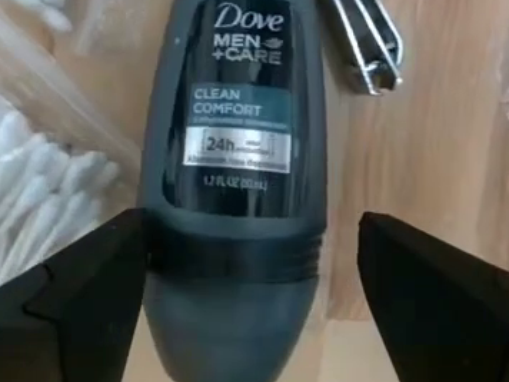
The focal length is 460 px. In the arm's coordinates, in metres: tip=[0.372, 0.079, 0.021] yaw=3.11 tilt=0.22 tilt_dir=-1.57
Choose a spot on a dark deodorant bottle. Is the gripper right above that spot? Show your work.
Dark deodorant bottle: at (238, 132)
Where the gripper would land: (256, 224)
Offset right in the picture ≈ -0.005 m
Offset up in the picture ≈ 0.022 m
Picture right, in the arm's axes = (cos(yaw), sin(yaw)) = (cos(3.11), sin(3.11)) = (-1.000, 0.032)
Picture up, in the arm's axes = (-sin(yaw), cos(yaw)) = (-0.032, -1.000)
Move = offset right × picture right + offset up × picture up = -0.005 × (-1.000, 0.032) + 0.022 × (-0.032, -1.000) = (0.004, -0.022) m
Target = tip + move = (0.372, 0.079) + (0.004, -0.022) = (0.376, 0.057) m
Length of the move = √(0.004² + (-0.022)²) = 0.022 m
Lined up (within 0.02 m)? 0.022 ≥ 0.02, so no
